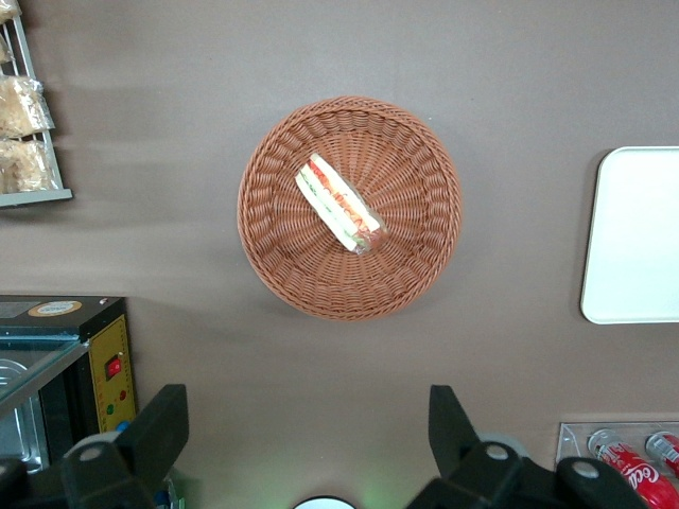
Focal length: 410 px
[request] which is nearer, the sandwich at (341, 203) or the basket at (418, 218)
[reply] sandwich
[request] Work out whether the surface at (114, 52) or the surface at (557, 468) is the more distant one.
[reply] surface at (114, 52)
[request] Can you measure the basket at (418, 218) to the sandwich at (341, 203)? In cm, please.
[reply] 13.9
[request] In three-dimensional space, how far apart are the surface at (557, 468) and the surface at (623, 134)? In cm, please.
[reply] 63.0
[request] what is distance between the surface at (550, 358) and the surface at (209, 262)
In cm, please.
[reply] 55.2
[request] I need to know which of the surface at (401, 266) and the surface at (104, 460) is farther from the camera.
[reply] surface at (401, 266)
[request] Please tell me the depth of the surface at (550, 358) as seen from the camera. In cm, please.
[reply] 65.4
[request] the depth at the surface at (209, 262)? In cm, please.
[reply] 60.5
